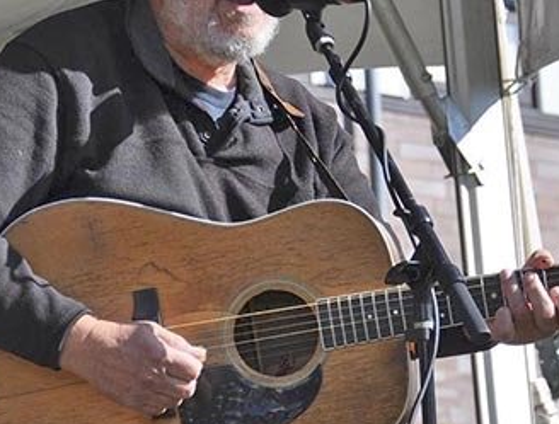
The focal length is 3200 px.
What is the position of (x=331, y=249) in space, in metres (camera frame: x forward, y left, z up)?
(5.81, -0.09, -0.07)

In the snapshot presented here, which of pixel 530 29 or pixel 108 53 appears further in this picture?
pixel 530 29

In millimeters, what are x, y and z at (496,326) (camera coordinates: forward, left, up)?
(5679, -386, -203)

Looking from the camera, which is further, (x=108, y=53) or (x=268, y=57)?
(x=268, y=57)

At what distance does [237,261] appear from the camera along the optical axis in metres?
5.76

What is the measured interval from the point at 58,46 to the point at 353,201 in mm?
638

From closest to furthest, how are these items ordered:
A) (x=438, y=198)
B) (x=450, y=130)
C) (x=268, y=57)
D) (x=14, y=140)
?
(x=14, y=140) < (x=450, y=130) < (x=268, y=57) < (x=438, y=198)

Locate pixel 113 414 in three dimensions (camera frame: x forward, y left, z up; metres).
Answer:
(5.57, 0.29, -0.35)

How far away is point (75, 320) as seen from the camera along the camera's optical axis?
5447 mm

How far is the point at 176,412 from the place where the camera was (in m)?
5.59

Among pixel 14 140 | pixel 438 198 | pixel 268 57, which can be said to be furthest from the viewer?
pixel 438 198

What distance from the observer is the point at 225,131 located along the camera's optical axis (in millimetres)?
5868

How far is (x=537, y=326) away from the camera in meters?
5.68

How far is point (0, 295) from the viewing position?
213 inches

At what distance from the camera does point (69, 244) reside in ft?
18.6

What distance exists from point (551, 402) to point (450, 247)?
8.59m

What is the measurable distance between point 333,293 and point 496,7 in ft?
6.90

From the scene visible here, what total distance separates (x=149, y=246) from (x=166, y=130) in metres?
0.22

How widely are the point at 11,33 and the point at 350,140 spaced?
3042 millimetres

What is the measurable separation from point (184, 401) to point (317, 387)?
0.25 metres

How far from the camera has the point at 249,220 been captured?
5.80 meters

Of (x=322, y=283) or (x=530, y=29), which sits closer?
(x=322, y=283)

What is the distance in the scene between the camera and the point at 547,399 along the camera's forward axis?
25.7 feet
